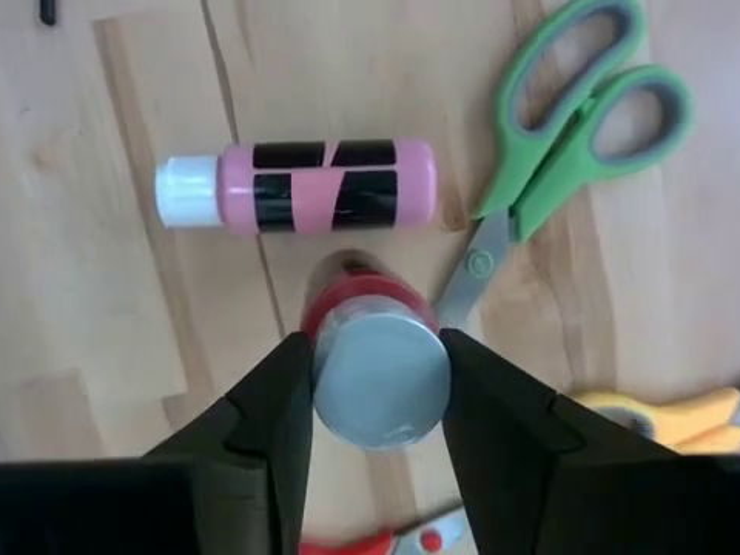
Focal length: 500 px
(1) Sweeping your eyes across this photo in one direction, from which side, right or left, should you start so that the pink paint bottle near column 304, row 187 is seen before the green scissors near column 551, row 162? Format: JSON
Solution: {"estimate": "left"}
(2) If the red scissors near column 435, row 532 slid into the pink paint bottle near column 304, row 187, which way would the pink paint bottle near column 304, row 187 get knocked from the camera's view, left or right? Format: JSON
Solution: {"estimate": "left"}
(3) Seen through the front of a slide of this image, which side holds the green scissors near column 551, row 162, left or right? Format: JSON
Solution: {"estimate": "right"}
